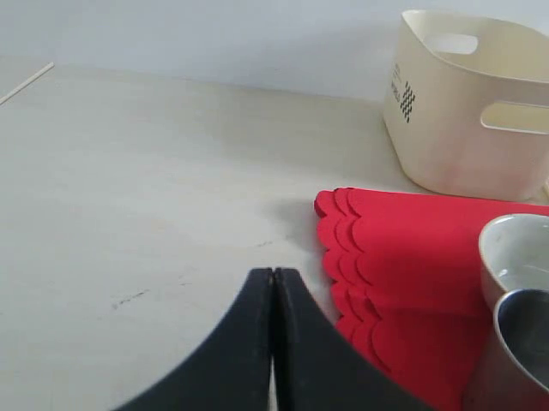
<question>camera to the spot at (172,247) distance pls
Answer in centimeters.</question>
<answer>about 36.8 cm</answer>
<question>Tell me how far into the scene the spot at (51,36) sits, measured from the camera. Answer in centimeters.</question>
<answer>about 64.7 cm</answer>
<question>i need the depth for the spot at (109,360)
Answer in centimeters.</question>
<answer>about 28.0 cm</answer>
